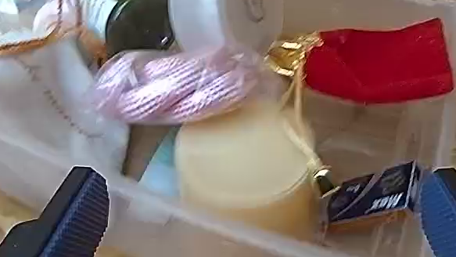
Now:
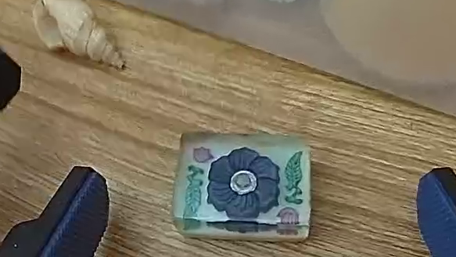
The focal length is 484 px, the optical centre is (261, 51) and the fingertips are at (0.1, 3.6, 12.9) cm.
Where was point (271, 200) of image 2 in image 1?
out of view
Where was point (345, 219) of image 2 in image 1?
out of view
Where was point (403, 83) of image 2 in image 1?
out of view
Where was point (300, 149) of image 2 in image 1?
out of view
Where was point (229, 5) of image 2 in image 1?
[114, 232]
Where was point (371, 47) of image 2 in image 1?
out of view
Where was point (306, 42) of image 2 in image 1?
out of view
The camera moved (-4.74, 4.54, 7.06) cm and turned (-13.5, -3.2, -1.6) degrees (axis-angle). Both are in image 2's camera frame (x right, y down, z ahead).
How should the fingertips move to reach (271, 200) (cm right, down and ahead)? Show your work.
Same point in image 1: out of view, so can't triangulate
Estimated depth ≈ 11.6 cm
Right of the camera = (x - centre x) * depth / focal length = (271 - 261) * 11.6 / 484 = 0.2 cm
Down from the camera = (y - centre y) * depth / focal length = (200 - 51) * 11.6 / 484 = 3.6 cm
Offset = (right, down, depth) - fingertips = (0.2, 3.6, 11.6) - (0.1, 3.6, 12.9) = (0.1, 0.0, -1.3) cm
Would the fingertips close on that exact spot? yes
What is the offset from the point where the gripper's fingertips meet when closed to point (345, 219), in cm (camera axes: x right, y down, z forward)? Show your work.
Same point in image 1: out of view, so can't triangulate
Estimated depth ≈ 12.4 cm
Right of the camera ≈ 2.3 cm
Down from the camera ≈ 4.6 cm
Offset = (right, down, depth) - fingertips = (2.3, 4.6, 12.4) - (0.1, 3.6, 12.9) = (2.2, 1.0, -0.5) cm
Would the fingertips close on that exact spot? maybe
